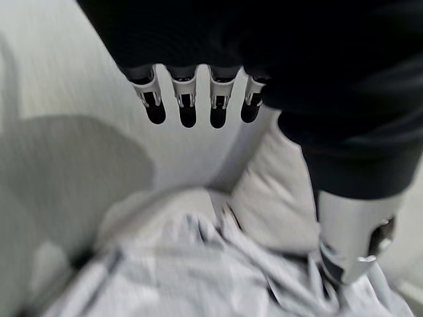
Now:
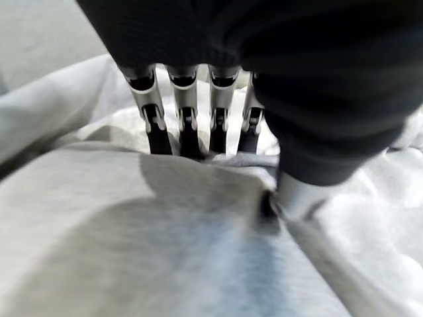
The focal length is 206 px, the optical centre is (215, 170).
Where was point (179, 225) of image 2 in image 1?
out of view
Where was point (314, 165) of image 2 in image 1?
on the gripper
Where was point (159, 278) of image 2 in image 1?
out of view
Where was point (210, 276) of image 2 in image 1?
out of view
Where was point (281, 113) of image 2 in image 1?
on the gripper
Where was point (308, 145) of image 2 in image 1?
on the gripper
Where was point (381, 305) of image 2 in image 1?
out of view
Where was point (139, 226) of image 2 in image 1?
out of view
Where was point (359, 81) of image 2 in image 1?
on the gripper
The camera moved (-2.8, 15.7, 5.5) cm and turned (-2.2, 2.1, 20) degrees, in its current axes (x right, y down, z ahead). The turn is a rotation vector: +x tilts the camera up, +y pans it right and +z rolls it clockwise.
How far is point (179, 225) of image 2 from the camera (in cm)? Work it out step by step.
Same point in image 1: out of view, so can't triangulate
Depth ≈ 6.6 cm
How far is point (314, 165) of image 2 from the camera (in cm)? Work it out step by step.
Same point in image 1: it moves with the camera, so can't triangulate
Depth ≈ 5.5 cm
